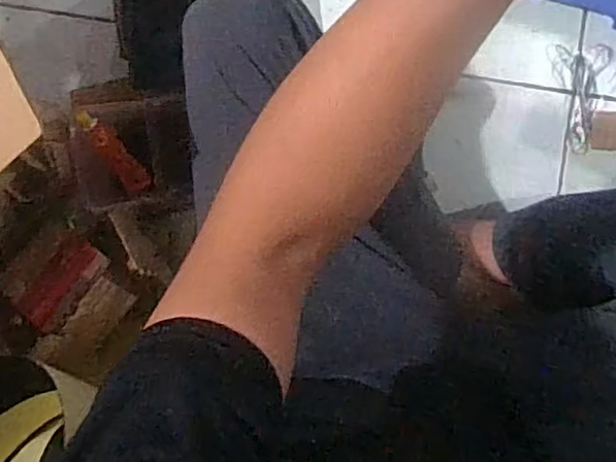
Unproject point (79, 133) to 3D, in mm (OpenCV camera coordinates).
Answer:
(-247, -105, 652)

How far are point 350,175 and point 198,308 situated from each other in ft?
0.30

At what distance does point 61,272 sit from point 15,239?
0.198 ft

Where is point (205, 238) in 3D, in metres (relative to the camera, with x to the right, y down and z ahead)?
(-0.052, 0.002, 0.316)

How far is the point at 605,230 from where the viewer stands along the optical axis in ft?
2.10

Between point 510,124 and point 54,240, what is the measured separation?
1.741 ft

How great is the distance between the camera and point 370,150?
280 millimetres

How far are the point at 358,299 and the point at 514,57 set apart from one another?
0.38m

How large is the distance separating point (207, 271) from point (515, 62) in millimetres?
567

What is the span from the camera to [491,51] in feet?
2.43

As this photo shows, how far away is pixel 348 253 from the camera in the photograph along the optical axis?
54.2cm

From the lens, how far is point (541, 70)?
0.75 m

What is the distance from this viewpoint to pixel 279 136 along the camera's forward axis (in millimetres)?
288

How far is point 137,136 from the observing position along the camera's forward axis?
0.67m

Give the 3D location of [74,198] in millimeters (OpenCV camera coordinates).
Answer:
(-254, -36, 666)

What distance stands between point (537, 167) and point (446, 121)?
11.4cm

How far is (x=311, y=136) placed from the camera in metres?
0.28

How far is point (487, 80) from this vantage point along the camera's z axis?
0.75m
